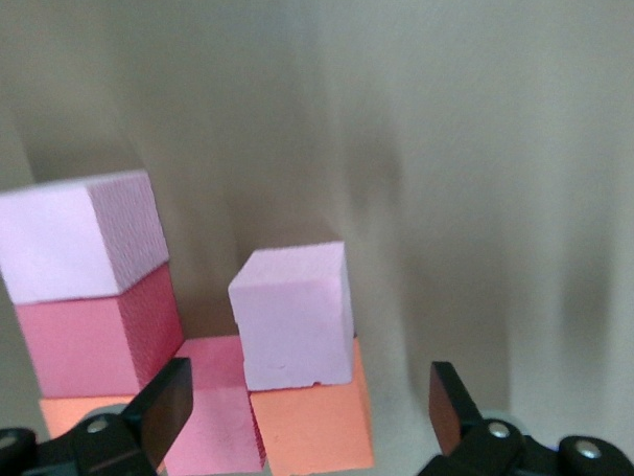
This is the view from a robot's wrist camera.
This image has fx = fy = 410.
(1) If I tell a helper to swap the pink foam cube seen at (91, 345) with the pink block seen at (288, 293), in which direction would they carry the pink block seen at (288, 293) across the image, left or right?
Solution: left
(2) If a plate must go to the left of both the pink block seen at (288, 293) and the pink foam cube seen at (91, 345) in the image, which one must it go beside, the pink foam cube seen at (91, 345) or the pink block seen at (288, 293)?
Solution: the pink foam cube
